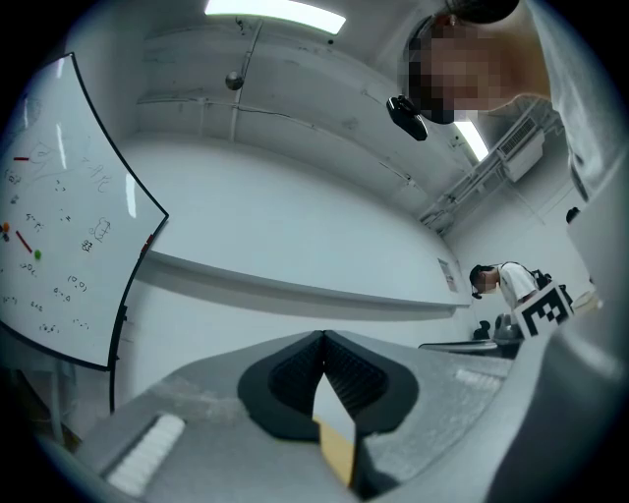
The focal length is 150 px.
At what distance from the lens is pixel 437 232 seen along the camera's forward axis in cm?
258.5

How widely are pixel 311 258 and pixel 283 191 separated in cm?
68.4

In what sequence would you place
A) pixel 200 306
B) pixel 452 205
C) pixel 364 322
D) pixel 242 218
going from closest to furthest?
1. pixel 200 306
2. pixel 242 218
3. pixel 364 322
4. pixel 452 205

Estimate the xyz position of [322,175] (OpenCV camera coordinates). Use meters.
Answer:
(0.069, -0.951, 1.680)

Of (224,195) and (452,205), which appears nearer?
(224,195)

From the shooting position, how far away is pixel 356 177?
183.9 cm

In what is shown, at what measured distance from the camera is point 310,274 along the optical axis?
2.893 feet

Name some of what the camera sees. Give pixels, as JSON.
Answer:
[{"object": "square pale wooden table", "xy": [336, 455]}]

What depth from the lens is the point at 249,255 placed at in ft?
2.578

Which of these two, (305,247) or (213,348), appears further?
(305,247)

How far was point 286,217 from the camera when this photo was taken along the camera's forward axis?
3.459 feet

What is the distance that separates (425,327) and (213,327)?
183.7 cm

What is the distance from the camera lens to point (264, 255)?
826 mm

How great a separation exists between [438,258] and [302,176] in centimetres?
226.2

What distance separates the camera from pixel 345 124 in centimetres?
143.5

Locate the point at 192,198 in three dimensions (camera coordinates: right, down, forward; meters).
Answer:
(-0.858, -0.374, 0.806)

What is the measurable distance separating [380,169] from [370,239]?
1102mm

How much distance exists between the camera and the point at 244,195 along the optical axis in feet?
3.298
